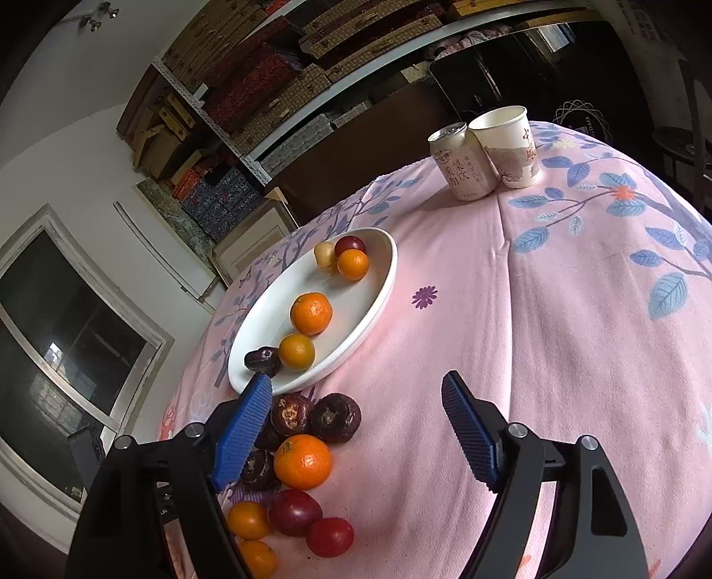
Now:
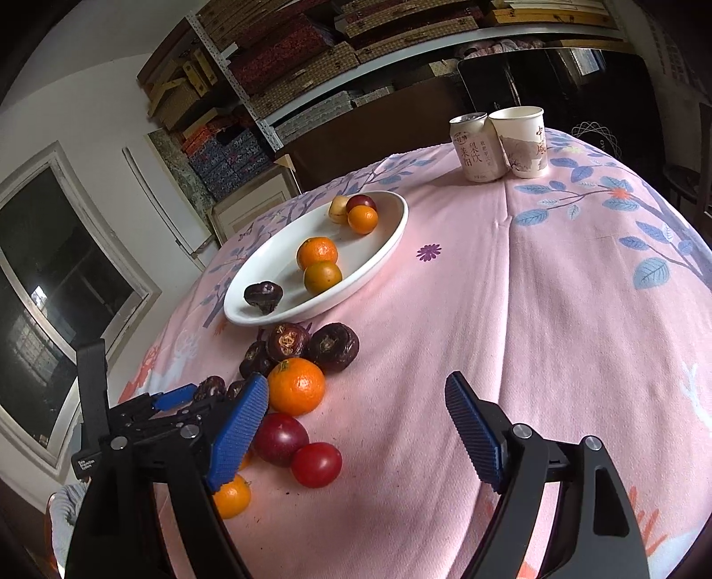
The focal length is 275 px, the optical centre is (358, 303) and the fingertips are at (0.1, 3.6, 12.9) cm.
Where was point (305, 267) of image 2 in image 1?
[299, 330]
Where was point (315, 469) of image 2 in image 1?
[329, 541]
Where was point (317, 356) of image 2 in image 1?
[320, 430]
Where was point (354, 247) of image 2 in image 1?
[349, 296]
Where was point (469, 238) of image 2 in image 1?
[465, 275]
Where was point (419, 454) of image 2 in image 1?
[424, 526]
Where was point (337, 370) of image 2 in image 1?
[341, 442]
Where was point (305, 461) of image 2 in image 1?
[319, 535]
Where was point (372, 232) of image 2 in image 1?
[365, 277]
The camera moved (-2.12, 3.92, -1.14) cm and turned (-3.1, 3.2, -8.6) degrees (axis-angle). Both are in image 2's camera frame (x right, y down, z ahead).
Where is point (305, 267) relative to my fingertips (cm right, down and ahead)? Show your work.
Same point in image 1: (299, 330)
Lens distortion: small
With the camera's turn undone = (299, 330) rotated by (3.1, -3.2, 8.6) degrees = (281, 305)
Disparity in y = 305 - 267 = 38 px
Pixels from centre = 305 - 303 = 2 px
Depth = (focal length × move down - pixels from centre × move ahead) / disparity = (275 × 3.92 - 2 × (-1.14)) / 38 = (1078 - (-2.28)) / 38 = 1080.28 / 38 = 28.4 cm
Right of the camera ≈ -5.6 cm
Down from the camera ≈ -3.8 cm
Offset = (right, down, depth) - fingertips = (-5.6, -3.8, 28.4) - (0.1, 3.6, 12.9) = (-5.7, -7.4, 15.5) cm
Would the fingertips close on that exact spot? no
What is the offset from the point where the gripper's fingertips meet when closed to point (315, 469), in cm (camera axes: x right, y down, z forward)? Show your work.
Same point in image 1: (329, 541)
Lens distortion: too large to triangulate
Estimated depth ≈ 13.2 cm
Right of the camera ≈ -2.4 cm
Down from the camera ≈ 9.2 cm
Offset = (right, down, depth) - fingertips = (-2.4, 9.2, 13.2) - (0.1, 3.6, 12.9) = (-2.5, 5.6, 0.3) cm
Would the fingertips close on that exact spot? no
